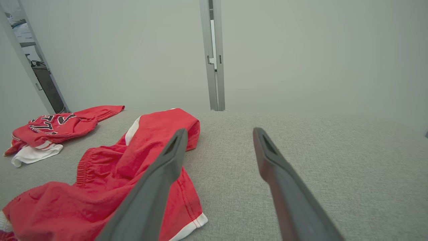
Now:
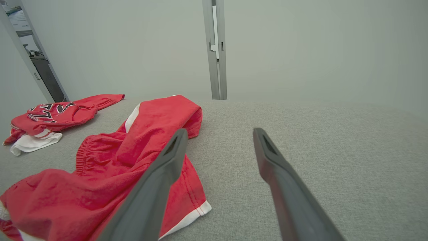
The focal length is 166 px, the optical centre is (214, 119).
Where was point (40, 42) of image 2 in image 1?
[42, 52]
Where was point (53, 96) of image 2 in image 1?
[54, 107]
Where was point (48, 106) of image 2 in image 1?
[49, 117]
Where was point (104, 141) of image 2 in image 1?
[104, 154]
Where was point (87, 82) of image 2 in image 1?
[87, 92]
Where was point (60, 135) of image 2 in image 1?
[61, 146]
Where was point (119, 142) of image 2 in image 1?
[120, 155]
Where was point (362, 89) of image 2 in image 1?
[356, 100]
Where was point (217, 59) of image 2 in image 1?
[215, 69]
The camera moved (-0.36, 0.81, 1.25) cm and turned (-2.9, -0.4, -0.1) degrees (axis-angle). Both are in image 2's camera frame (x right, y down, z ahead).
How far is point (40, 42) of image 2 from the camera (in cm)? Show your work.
In image 1: (42, 52)
Lens distortion: too large to triangulate
Depth by eye: about 88.5 cm
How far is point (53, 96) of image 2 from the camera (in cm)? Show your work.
In image 1: (54, 107)
Lens distortion: too large to triangulate
Depth by eye: about 100.0 cm
